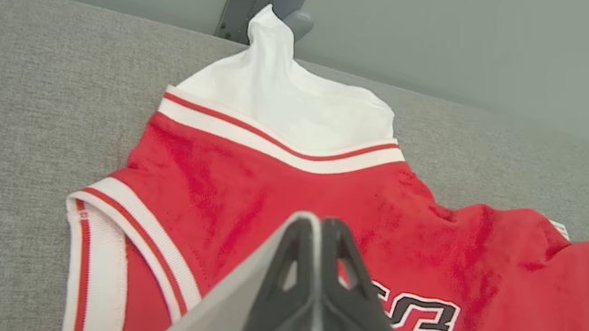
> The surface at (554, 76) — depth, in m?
0.794 m
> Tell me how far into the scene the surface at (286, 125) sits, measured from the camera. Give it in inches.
11.0 in
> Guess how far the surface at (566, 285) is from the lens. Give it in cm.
31.5 cm
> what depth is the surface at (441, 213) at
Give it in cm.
29.9 cm
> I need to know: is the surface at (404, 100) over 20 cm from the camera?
yes
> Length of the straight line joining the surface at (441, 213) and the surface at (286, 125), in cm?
12.1 cm
